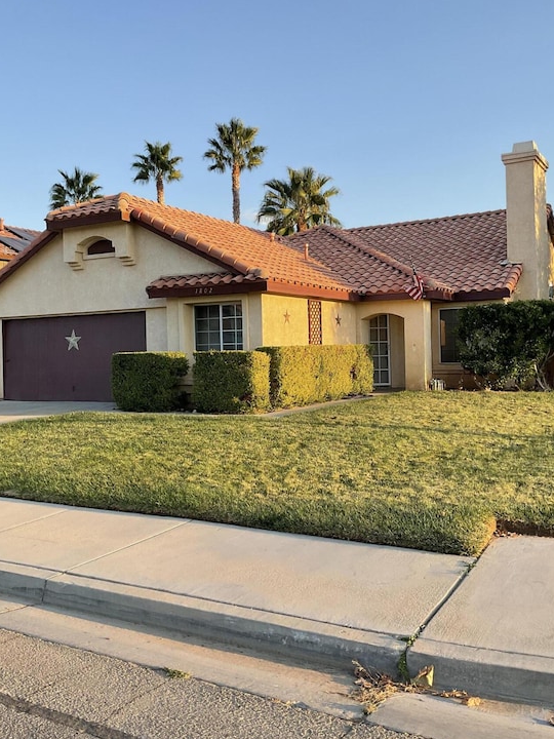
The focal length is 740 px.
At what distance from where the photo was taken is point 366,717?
383cm

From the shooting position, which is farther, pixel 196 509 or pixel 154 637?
pixel 196 509

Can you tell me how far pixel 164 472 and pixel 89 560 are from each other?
2.84 meters

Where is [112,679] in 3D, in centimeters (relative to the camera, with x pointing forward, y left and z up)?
(428, 94, -178)

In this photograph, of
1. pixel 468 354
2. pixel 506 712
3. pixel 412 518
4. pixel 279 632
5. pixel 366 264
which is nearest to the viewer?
pixel 506 712

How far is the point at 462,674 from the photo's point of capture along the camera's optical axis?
4138 mm

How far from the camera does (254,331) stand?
16.7 m

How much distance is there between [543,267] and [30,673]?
67.5 ft

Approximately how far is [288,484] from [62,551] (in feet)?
8.62

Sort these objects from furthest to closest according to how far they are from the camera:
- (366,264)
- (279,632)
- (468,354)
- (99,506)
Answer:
(366,264), (468,354), (99,506), (279,632)

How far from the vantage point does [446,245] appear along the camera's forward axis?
76.4ft

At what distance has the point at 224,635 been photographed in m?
4.82

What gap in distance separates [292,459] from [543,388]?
1114 cm

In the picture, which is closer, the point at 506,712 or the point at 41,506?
the point at 506,712

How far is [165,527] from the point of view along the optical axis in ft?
23.1

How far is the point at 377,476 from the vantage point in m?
8.27

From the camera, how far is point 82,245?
62.5ft

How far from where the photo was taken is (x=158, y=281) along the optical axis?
1768cm

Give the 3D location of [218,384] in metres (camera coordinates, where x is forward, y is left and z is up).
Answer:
(15.38, 1.23, -0.31)

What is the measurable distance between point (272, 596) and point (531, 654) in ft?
5.76

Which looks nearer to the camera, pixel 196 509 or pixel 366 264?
pixel 196 509

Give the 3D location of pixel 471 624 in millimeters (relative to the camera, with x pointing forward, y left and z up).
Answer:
(4606, -1195, -1567)

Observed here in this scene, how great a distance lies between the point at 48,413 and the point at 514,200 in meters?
14.2
